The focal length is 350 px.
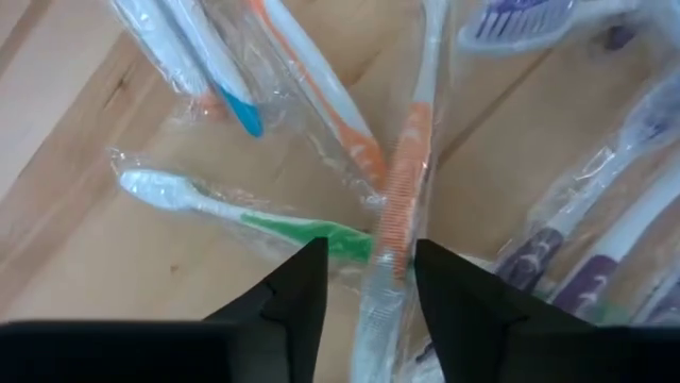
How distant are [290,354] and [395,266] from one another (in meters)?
0.056

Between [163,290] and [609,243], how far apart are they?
168mm

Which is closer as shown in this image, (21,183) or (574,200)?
(574,200)

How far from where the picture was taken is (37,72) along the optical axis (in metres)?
0.151

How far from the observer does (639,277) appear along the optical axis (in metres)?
0.112

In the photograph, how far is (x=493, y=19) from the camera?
4.31 inches

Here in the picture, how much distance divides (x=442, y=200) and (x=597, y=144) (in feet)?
0.176

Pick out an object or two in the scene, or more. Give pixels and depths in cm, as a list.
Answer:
- orange-handled toothbrush (395, 202): 11.2 cm

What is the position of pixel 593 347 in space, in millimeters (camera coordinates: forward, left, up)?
(41, -31, -19)

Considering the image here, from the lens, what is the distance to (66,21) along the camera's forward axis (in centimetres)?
14.8

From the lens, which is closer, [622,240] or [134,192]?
[622,240]

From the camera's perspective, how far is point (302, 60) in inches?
4.90

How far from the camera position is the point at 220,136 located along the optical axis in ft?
0.447

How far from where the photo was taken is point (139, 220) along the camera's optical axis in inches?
5.71

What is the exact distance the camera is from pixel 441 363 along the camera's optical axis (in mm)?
86

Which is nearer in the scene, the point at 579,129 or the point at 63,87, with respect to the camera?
the point at 579,129

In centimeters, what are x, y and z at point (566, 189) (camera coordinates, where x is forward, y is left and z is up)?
(11.5, -7.6, 0.1)

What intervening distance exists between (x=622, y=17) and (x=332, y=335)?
148 millimetres
